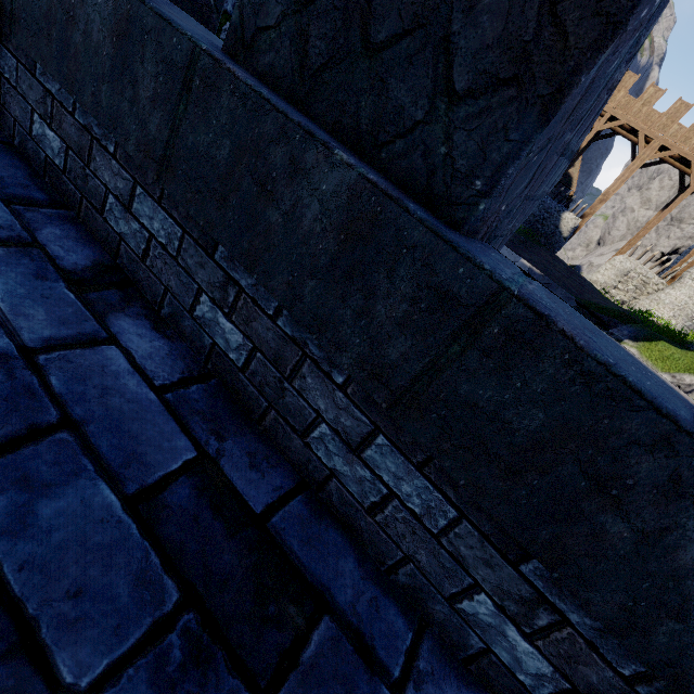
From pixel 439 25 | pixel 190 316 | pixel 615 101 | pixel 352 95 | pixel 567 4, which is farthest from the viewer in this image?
pixel 615 101

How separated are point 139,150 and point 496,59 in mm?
1403

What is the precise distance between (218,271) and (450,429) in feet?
3.50

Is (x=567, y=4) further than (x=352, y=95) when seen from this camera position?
No

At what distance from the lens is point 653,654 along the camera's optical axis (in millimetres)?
898

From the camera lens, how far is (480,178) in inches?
43.8

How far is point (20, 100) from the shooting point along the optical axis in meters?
1.89

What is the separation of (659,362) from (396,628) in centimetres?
1833

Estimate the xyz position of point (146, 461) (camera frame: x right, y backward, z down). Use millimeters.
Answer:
(-655, -1136, 374)

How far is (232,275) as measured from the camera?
4.51 ft

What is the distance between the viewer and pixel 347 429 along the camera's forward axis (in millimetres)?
1250

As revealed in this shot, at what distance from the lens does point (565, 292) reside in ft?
57.5

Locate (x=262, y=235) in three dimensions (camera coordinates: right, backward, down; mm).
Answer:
(-302, -1246, -399)

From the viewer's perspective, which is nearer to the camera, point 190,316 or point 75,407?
point 75,407

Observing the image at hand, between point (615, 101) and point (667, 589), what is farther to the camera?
point (615, 101)

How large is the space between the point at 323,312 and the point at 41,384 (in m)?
0.94

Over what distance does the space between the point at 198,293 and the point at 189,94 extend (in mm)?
733

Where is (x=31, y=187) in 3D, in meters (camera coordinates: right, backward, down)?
(-1.65, -1.81, -0.84)

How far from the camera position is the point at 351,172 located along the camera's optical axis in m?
1.03

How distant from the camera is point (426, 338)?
1.02 m

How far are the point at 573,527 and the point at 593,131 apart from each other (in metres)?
36.1

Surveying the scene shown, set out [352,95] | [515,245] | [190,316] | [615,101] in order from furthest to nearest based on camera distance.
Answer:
[615,101], [515,245], [190,316], [352,95]

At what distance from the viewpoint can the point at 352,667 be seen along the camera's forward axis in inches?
40.1
